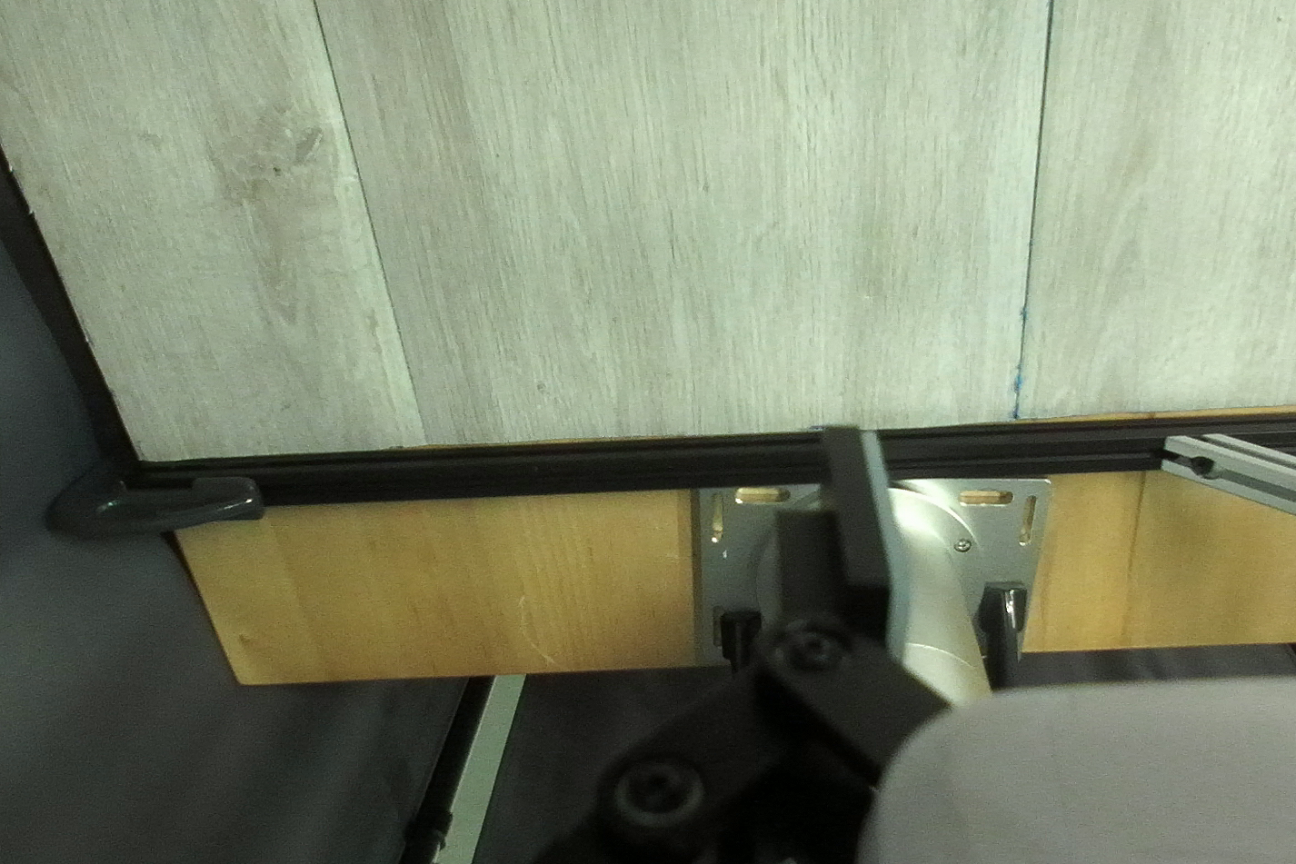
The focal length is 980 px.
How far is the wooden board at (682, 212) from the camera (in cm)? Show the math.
Real size ≈ 30.4 cm
Edges: (373, 212), (1030, 212)
Size in pixels = 1030 − 373 = 657 px
Distance from the camera = focal length × real size / size in pixels = 980 × 30.4 / 657 = 45.3 cm
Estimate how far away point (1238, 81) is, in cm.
42.3
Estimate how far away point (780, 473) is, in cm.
51.3
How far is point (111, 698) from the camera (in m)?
0.509
